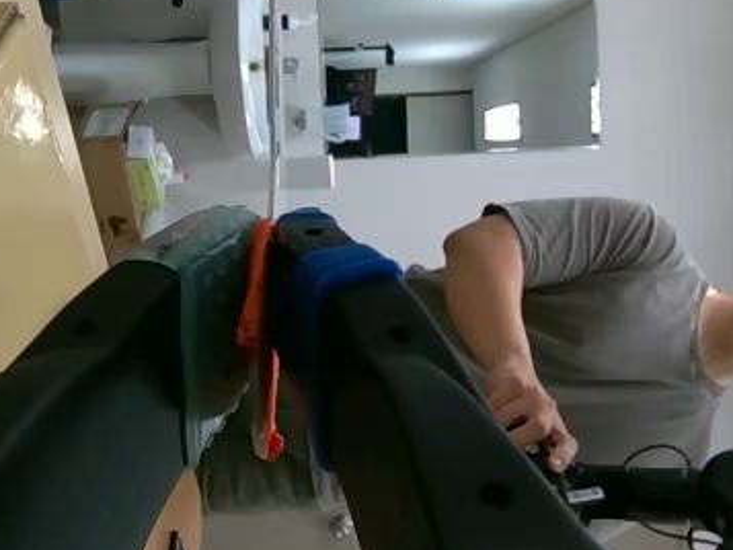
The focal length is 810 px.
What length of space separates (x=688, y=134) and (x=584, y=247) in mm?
1760

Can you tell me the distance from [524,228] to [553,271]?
0.07 metres

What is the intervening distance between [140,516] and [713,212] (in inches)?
109.20

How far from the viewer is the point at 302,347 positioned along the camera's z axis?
0.11 metres

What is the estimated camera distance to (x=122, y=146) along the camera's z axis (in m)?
2.20

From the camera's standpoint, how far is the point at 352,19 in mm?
2877

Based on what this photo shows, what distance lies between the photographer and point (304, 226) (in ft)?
0.39

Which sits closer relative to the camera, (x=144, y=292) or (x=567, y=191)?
(x=144, y=292)

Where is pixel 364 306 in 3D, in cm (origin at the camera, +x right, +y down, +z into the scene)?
(0.0, 0.4, 9.7)

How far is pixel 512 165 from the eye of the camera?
2.62 m

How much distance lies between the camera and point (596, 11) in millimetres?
2520

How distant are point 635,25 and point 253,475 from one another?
204.6 cm

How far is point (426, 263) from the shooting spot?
2.66 metres

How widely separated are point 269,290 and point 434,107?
9.694ft

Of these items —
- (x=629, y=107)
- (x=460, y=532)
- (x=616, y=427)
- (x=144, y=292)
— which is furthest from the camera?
(x=629, y=107)

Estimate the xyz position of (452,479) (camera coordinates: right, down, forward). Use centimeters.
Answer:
(0.7, 1.7, 6.9)

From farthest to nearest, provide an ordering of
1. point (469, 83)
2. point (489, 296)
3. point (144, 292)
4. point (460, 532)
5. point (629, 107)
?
1. point (469, 83)
2. point (629, 107)
3. point (489, 296)
4. point (144, 292)
5. point (460, 532)

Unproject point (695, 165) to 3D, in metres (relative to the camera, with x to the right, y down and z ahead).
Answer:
(1.057, -0.355, 2.589)

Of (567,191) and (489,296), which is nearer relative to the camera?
(489,296)

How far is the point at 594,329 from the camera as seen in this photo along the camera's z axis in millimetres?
1071

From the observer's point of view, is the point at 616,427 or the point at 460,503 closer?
the point at 460,503

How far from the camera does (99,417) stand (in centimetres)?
8.1

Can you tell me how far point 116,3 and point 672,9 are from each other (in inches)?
69.70
